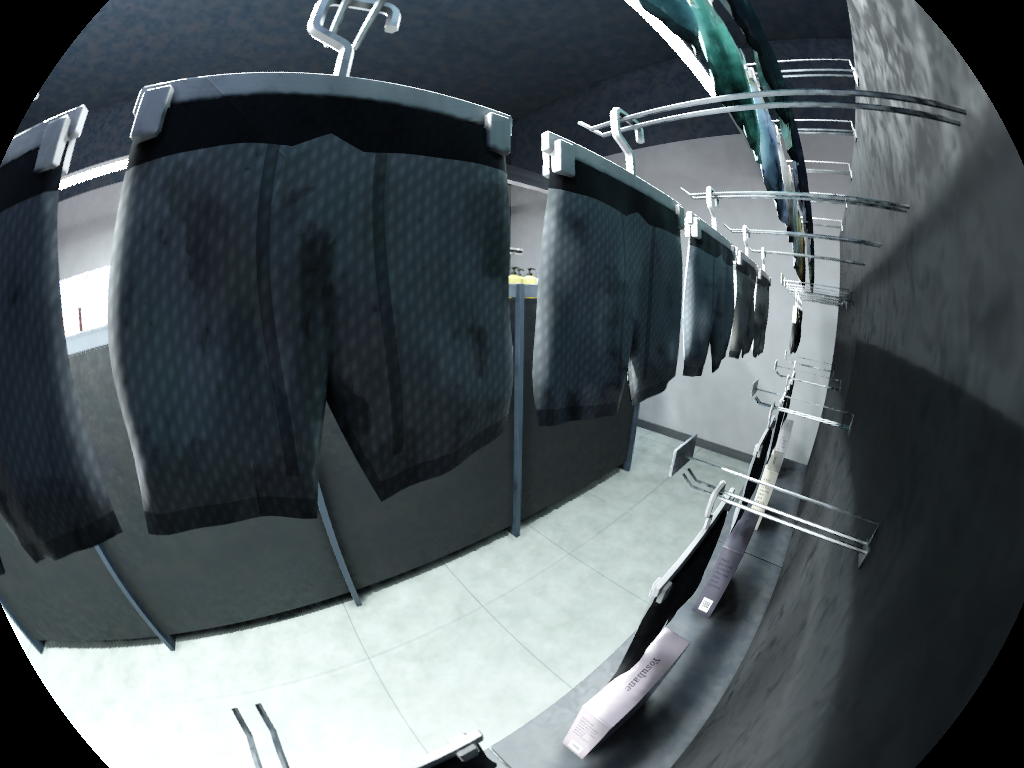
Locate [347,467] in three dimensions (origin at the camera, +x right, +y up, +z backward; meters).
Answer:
(-0.642, -0.326, -1.175)

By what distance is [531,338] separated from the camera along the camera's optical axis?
164.1cm

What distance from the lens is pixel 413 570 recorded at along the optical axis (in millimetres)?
1558

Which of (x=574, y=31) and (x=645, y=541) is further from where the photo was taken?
(x=574, y=31)

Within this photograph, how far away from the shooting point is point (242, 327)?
0.102 m

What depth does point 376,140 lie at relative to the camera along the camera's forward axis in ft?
0.381

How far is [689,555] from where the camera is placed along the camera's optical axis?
316 mm

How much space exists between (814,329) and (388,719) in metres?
3.582

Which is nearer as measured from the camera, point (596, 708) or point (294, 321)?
point (294, 321)

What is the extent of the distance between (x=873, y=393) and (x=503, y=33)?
3.945 meters

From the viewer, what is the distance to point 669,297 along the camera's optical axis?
307 mm

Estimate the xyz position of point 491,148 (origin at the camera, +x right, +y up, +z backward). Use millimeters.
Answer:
(-11, 128, -151)

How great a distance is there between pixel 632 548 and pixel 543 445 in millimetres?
827

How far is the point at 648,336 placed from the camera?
11.60 inches

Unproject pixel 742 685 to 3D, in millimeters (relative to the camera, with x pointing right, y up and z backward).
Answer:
(449, -587, -348)

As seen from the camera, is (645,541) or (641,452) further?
(641,452)

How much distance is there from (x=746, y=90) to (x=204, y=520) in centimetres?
61.0

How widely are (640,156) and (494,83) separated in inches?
81.74

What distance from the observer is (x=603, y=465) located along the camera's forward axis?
2.357 metres

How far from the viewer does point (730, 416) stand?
8.780ft

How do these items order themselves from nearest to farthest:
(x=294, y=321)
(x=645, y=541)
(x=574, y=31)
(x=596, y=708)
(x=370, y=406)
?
(x=294, y=321) → (x=370, y=406) → (x=596, y=708) → (x=645, y=541) → (x=574, y=31)

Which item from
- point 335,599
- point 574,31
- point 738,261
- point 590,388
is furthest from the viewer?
point 574,31

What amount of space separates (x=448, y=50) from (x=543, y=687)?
4.979 metres
